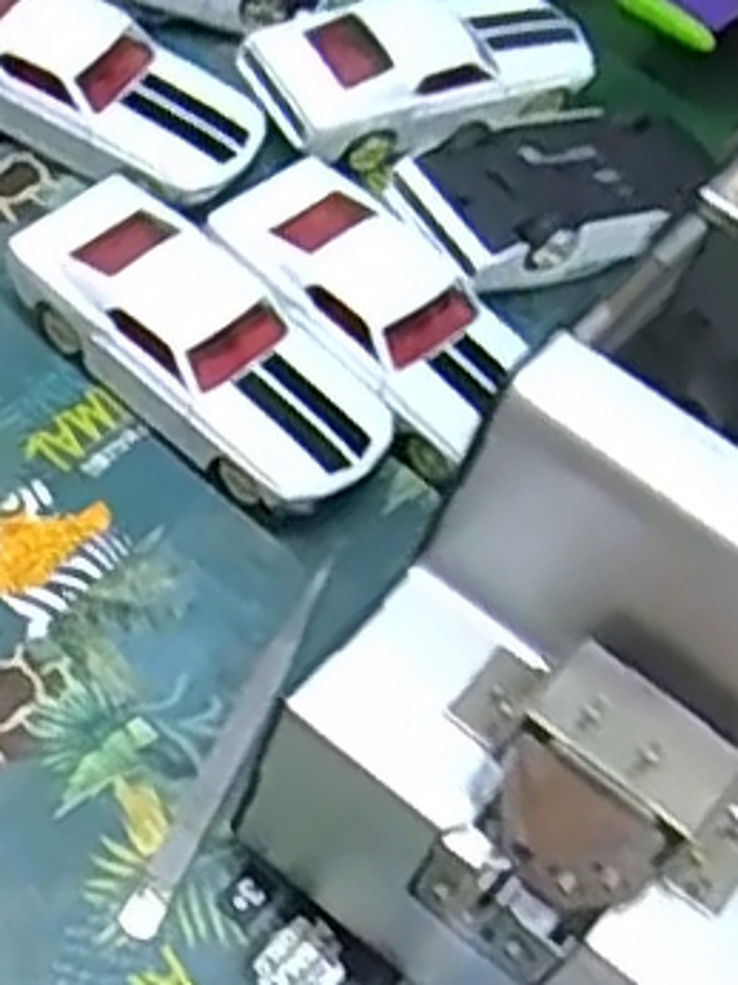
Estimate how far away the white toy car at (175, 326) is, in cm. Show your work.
Edge pixels: (44, 215), (357, 484)
Real size ~ 12.8 cm
Size in the image = sqrt((357 - 44)**2 + (484 - 215)**2) = 413 px
Focal length ~ 1590 px
Depth = focal length * real size / size in the image = 1590 * 12.8 / 413 = 49.3 cm
